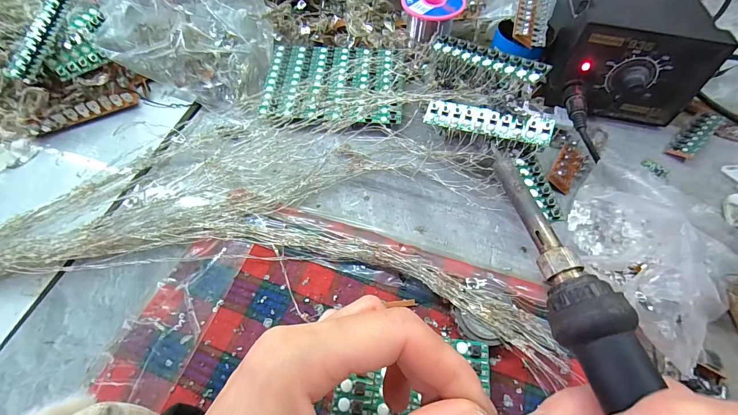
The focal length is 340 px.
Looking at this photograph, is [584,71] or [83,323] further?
[584,71]

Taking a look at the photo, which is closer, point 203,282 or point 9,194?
point 203,282

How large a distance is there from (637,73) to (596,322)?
0.954 ft

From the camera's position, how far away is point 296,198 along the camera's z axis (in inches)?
10.52

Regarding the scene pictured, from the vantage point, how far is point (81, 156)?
0.299 m

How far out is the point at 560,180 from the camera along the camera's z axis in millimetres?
285

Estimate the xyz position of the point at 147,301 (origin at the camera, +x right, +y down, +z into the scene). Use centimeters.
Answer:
(-15.1, 6.4, 23.4)

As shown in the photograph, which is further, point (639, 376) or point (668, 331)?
point (668, 331)

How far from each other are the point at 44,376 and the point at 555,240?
29.4 centimetres

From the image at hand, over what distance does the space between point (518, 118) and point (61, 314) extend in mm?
349

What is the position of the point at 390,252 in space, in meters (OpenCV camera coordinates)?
(0.015, 0.032, 0.239)

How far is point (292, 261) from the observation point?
0.826ft

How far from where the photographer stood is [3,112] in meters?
0.300

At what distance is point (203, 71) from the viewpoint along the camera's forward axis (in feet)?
1.068

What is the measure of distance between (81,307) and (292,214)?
0.153 metres

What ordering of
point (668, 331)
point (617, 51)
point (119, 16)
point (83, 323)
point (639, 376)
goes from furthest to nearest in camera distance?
point (119, 16)
point (617, 51)
point (83, 323)
point (668, 331)
point (639, 376)

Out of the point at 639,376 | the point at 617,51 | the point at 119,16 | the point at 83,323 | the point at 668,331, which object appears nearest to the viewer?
the point at 639,376

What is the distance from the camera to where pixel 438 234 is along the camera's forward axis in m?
0.266

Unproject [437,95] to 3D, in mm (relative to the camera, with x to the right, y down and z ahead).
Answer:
(55, -91, 279)

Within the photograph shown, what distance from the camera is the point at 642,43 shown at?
0.275 meters

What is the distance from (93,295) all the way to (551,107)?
40.9 centimetres

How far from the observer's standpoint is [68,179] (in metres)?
0.285

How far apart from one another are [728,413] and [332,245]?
0.674ft
